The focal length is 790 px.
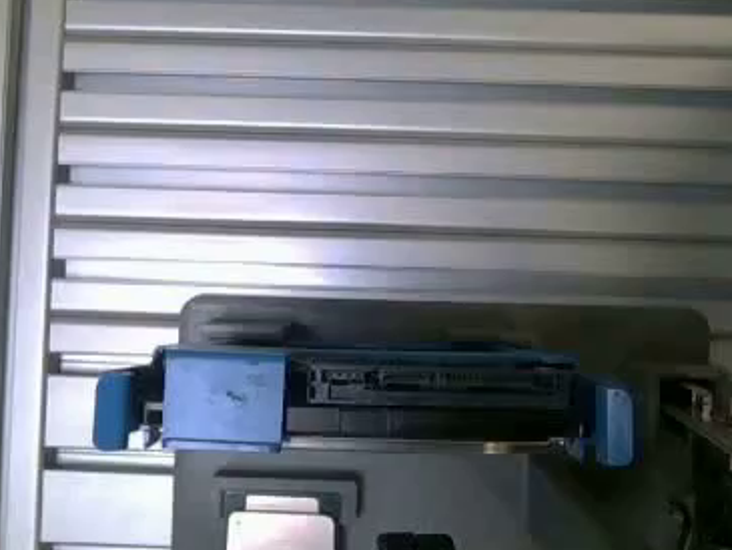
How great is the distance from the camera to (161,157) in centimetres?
33.0

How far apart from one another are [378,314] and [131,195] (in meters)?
0.115

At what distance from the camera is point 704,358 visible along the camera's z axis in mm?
320

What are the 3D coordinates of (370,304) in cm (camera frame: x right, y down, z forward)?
(0.2, 1.2, 32.1)

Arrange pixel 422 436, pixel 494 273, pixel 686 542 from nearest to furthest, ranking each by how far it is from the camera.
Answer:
pixel 422 436 < pixel 686 542 < pixel 494 273

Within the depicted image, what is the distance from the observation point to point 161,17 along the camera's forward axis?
331 mm

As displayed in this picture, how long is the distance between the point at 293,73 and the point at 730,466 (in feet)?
0.721

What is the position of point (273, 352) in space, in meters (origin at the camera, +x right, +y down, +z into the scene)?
(-0.020, 0.017, 0.171)

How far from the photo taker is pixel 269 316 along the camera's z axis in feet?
1.052

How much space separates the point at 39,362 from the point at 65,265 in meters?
0.042

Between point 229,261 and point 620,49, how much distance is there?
0.611 feet

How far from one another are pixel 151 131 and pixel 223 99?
0.110 ft

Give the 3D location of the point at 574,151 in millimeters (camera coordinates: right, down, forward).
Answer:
(86, -51, 328)

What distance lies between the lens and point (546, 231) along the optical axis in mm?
328

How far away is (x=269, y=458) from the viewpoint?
0.316 meters

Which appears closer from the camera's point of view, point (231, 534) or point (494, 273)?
point (231, 534)

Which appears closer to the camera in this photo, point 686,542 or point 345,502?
point 686,542

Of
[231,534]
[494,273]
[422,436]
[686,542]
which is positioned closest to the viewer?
[422,436]

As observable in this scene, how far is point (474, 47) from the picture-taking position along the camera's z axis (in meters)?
0.329

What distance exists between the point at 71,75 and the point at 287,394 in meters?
0.226

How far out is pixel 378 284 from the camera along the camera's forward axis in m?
0.327

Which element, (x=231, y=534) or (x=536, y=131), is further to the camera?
(x=536, y=131)

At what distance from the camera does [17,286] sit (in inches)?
13.10
